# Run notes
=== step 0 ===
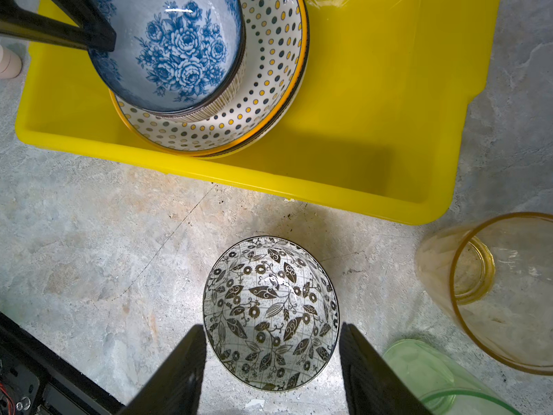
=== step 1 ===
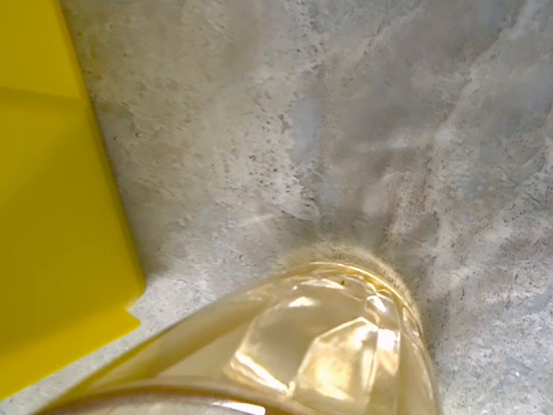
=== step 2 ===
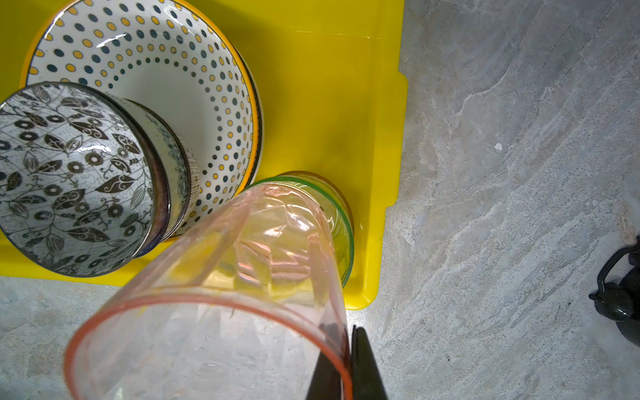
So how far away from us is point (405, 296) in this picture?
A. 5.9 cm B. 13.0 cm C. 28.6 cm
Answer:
C
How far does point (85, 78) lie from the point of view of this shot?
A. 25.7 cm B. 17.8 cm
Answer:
A
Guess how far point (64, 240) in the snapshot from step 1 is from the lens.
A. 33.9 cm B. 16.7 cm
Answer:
B
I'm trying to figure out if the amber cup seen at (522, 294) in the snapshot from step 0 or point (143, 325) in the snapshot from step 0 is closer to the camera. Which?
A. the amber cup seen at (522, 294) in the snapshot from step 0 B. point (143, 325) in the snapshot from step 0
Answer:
A
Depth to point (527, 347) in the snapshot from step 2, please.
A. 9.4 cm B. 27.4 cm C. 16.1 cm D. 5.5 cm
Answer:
B
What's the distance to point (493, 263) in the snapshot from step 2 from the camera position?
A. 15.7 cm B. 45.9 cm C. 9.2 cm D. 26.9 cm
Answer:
D
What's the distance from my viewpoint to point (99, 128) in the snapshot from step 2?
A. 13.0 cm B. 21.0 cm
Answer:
B
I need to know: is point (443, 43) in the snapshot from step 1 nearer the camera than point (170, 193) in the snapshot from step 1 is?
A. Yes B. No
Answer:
A
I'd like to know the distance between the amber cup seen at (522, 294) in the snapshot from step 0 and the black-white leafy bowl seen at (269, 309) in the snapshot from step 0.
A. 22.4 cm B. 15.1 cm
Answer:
A
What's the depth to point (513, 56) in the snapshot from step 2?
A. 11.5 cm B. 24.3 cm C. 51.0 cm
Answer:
B
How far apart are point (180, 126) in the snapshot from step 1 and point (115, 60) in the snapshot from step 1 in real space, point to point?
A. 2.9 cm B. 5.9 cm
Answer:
A
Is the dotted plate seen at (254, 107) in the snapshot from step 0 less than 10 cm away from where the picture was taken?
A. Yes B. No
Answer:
B
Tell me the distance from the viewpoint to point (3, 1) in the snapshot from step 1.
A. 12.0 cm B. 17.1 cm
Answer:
B
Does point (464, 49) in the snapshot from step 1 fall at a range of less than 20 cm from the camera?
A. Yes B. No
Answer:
A
